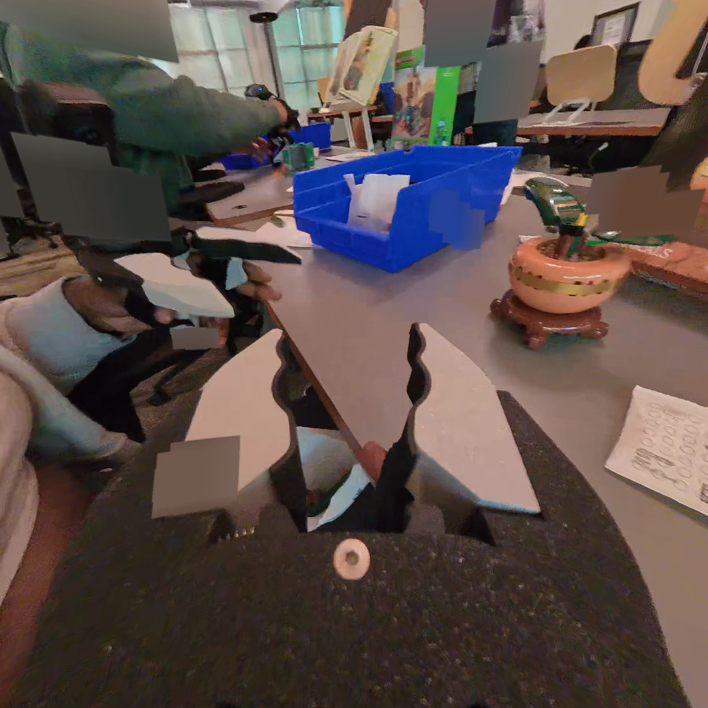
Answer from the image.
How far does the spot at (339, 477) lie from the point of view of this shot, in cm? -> 31.7 cm.
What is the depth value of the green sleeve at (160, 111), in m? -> 0.622 m.
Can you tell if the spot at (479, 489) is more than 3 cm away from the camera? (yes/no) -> Yes.
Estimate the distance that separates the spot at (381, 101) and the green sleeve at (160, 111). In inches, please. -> 143.7 in.
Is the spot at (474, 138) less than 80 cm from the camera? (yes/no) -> No.
